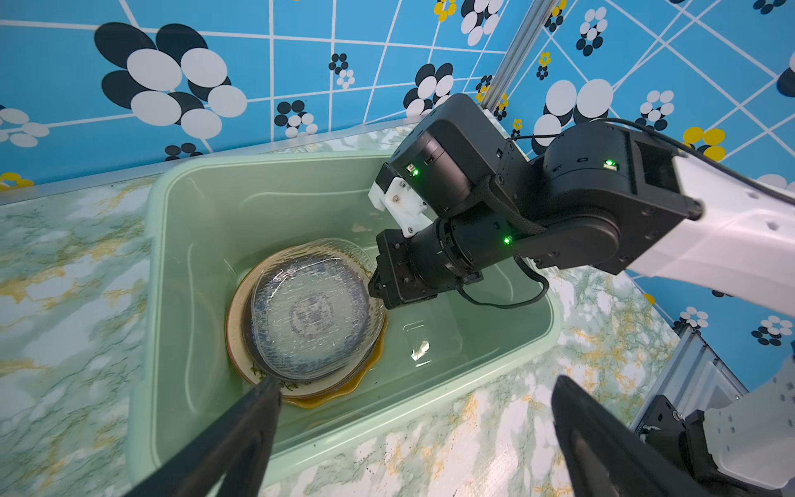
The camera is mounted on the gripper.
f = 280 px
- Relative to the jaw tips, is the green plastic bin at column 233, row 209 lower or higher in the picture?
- Higher
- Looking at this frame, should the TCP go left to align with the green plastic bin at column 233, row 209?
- Yes
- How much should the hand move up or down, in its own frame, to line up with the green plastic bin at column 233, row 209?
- Down: 0.028 m
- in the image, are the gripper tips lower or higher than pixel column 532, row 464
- Higher
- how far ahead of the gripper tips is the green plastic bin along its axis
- 0.222 m
